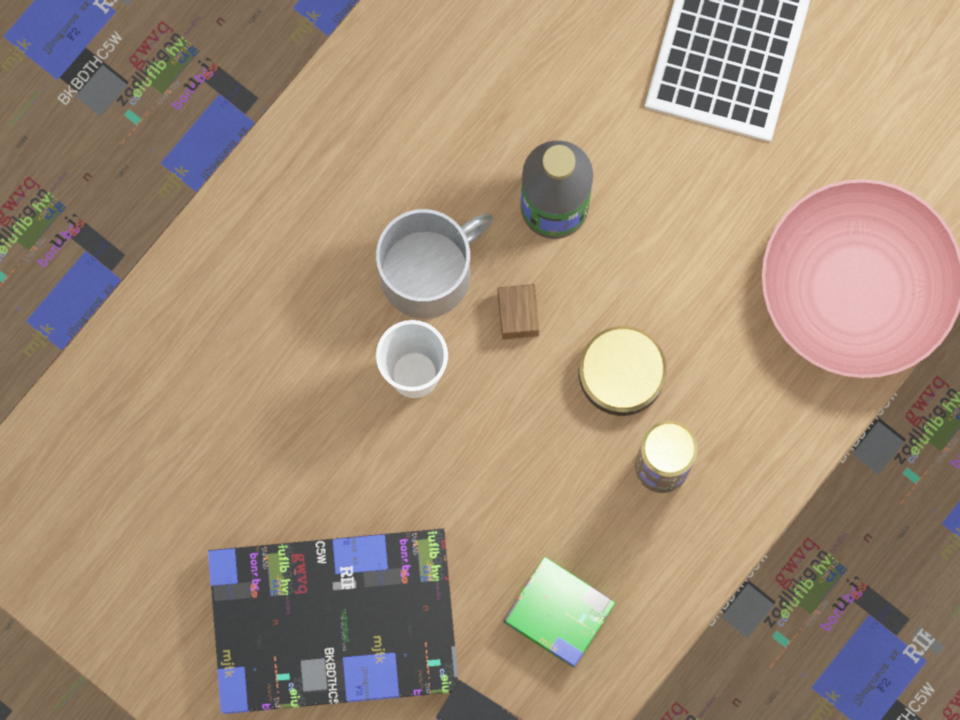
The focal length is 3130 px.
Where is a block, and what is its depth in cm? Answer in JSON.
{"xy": [518, 311], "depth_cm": 305.8}
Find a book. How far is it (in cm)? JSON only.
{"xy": [333, 621], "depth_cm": 301.4}
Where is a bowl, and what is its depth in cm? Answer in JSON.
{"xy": [862, 278], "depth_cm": 309.4}
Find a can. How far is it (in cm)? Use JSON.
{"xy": [622, 370], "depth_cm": 304.7}
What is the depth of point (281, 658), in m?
3.01
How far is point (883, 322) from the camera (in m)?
3.09
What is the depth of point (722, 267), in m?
3.10
